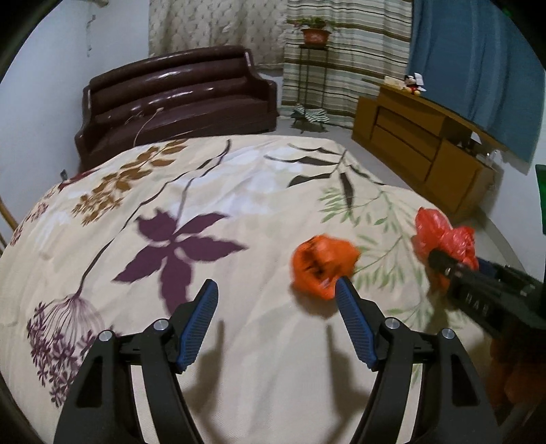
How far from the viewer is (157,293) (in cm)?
14.5

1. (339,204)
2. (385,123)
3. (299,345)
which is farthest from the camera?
(385,123)

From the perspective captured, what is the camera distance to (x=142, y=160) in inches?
13.49

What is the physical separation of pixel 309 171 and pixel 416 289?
0.715ft

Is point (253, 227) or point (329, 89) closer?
point (253, 227)

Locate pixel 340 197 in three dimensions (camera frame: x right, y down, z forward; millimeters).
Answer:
(75, -37, 236)

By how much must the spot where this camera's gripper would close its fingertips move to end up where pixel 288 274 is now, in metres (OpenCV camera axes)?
(0.011, 0.001, 0.037)

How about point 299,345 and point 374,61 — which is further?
point 374,61

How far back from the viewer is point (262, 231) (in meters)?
0.20

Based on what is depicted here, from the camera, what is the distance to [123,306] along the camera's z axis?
13.2cm

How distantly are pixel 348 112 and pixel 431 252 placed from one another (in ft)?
7.94

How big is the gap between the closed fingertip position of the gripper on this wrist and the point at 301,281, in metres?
0.02

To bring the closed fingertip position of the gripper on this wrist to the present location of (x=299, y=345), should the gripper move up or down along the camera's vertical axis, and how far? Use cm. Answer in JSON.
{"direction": "down", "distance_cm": 4.4}

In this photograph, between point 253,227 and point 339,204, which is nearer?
point 253,227

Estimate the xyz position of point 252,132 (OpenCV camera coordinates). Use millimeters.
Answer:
(-229, -951, 1897)

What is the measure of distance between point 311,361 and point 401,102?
5.657 feet

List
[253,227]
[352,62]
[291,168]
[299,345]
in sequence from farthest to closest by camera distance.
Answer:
[352,62]
[291,168]
[253,227]
[299,345]

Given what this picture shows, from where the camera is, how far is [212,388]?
0.10 meters

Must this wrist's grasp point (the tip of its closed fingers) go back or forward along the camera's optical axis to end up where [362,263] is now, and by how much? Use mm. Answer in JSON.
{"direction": "forward", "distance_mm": 46}

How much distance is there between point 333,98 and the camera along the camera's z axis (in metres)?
1.94

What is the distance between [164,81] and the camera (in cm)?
149.6

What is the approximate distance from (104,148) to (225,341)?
1.79 m

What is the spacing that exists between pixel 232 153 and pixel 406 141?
1.52 m

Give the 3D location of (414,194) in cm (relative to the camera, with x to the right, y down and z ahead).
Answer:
(20.6, -5.3, 25.9)

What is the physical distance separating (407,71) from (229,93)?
1901 mm

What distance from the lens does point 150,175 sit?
263mm

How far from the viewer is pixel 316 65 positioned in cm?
167.6
